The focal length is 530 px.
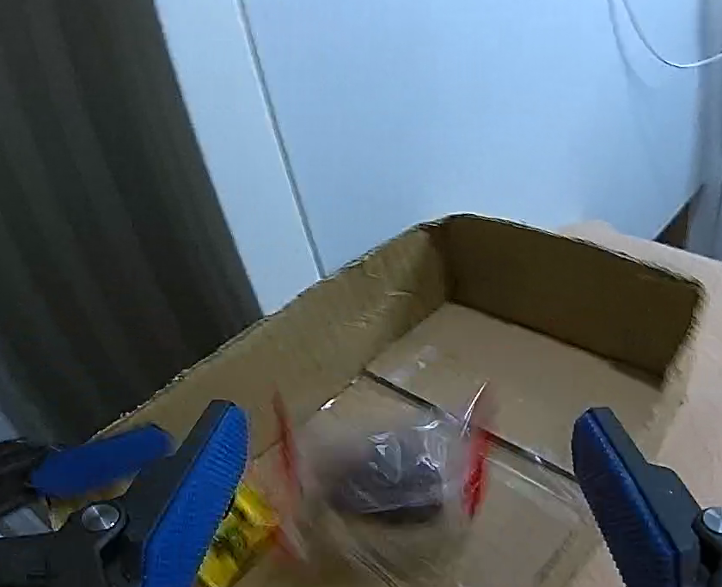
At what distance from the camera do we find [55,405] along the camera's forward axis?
327 mm

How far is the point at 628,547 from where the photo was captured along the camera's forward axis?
0.07 m

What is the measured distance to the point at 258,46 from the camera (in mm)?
210

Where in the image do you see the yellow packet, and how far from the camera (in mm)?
(235,534), 210 mm

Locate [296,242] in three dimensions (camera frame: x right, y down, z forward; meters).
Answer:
(-0.031, -0.024, 0.253)

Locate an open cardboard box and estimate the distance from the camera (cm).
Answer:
(574, 280), 24.7 cm

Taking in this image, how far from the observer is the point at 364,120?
261 mm

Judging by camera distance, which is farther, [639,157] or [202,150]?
[639,157]

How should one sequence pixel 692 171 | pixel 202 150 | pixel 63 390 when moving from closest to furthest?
pixel 202 150 → pixel 63 390 → pixel 692 171

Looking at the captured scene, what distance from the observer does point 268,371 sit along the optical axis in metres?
0.25

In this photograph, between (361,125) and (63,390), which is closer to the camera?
(361,125)

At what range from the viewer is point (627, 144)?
1.476 feet

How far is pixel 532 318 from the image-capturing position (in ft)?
0.92

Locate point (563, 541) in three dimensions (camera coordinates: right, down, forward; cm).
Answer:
(7.7, 9.7, 17.9)

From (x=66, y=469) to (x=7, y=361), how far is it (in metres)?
0.17

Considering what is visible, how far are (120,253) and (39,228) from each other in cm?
5.9

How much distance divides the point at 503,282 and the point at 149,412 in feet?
0.64

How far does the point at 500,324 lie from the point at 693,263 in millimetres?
141

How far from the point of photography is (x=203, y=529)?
0.09 metres
